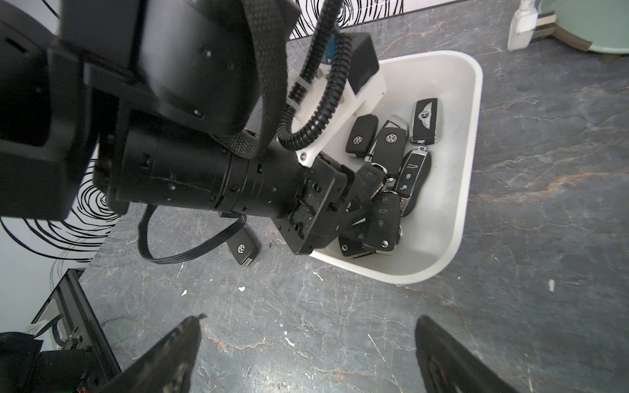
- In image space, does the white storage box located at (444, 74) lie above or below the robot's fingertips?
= above
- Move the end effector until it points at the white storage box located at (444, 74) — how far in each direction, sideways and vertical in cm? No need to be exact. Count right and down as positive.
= (16, -9)
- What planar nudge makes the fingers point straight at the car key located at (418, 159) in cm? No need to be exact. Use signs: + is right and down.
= (12, -1)
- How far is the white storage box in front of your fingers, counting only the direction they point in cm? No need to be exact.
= 23
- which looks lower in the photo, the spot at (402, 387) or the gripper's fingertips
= the spot at (402, 387)
